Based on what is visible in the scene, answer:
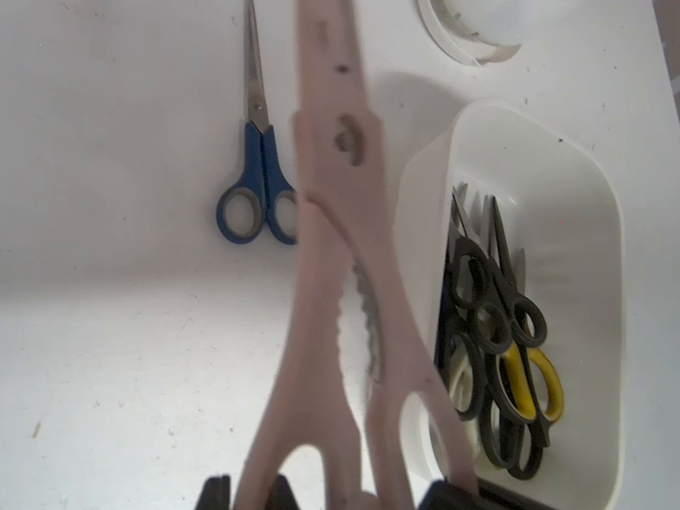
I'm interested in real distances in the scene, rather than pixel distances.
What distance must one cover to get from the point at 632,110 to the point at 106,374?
580mm

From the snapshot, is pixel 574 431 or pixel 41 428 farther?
pixel 574 431

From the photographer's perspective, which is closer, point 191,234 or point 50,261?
point 50,261

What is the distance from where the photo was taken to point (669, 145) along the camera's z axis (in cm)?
54.3

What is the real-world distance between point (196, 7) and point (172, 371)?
0.229m

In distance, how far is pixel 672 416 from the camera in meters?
0.451

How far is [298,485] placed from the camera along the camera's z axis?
0.241 metres

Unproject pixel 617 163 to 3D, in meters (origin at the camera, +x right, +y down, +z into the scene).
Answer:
(0.273, -0.086, 0.483)

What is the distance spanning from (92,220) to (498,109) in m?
0.268

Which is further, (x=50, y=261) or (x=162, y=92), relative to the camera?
(x=162, y=92)

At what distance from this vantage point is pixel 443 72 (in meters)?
0.376

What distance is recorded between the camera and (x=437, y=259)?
24.0 cm

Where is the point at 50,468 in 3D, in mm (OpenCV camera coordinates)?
(-147, 103, 170)

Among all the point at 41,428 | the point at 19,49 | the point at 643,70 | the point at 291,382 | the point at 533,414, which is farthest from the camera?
the point at 643,70

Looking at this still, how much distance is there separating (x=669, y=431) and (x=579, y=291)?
0.698ft

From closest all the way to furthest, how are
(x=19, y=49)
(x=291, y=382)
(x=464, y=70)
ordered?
(x=291, y=382), (x=19, y=49), (x=464, y=70)

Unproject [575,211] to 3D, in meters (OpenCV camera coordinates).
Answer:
(0.171, -0.030, 0.348)

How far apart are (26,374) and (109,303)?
0.053 metres

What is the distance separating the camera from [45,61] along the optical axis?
20.1cm

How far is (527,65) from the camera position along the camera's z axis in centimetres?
43.8

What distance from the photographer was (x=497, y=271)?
1.037ft

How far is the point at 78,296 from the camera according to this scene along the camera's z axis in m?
0.190

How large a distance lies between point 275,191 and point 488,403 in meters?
0.197
